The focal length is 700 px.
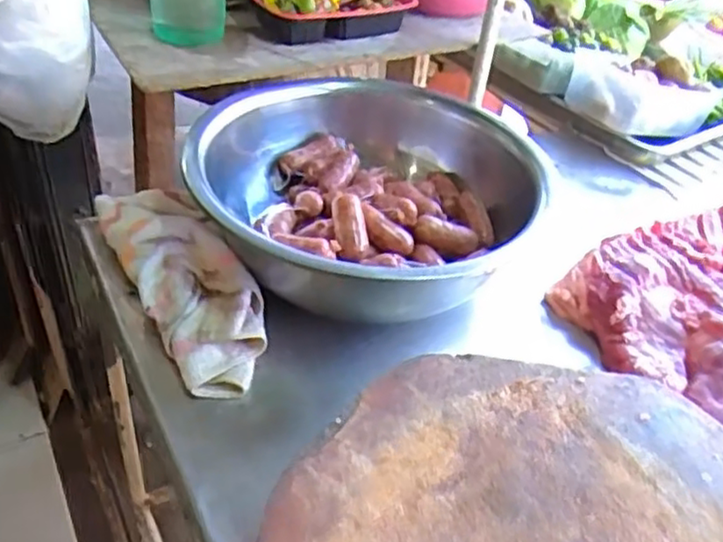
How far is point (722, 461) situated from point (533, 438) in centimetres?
13.5

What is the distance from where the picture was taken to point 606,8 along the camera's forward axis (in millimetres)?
1286

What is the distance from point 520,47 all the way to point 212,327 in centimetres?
72.8

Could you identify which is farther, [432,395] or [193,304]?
[193,304]

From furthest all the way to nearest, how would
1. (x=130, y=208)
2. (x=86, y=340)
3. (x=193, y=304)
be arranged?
(x=86, y=340) → (x=130, y=208) → (x=193, y=304)

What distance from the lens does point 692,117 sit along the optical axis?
1061mm

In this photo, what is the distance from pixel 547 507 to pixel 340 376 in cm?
24.0

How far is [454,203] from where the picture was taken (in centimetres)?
82.9

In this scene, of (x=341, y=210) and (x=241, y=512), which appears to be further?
(x=341, y=210)

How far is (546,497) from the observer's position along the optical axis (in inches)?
18.20

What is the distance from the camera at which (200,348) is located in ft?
2.043

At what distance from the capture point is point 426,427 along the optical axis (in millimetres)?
492

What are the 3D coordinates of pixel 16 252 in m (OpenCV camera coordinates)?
(-0.572, -0.031, 1.163)

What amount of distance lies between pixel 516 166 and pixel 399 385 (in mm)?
331

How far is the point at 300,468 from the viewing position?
0.455 m

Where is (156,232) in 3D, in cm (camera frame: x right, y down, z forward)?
(-20.4, -3.8, 70.1)

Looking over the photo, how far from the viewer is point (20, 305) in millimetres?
1276

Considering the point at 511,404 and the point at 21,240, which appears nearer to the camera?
the point at 511,404

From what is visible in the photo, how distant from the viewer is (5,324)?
4.370 ft

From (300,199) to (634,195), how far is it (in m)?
0.501

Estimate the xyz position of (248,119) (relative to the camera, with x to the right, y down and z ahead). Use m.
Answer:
(-0.130, -0.174, 0.808)

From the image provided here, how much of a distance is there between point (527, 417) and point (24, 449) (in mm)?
1075

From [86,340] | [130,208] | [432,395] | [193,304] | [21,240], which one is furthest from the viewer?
[86,340]
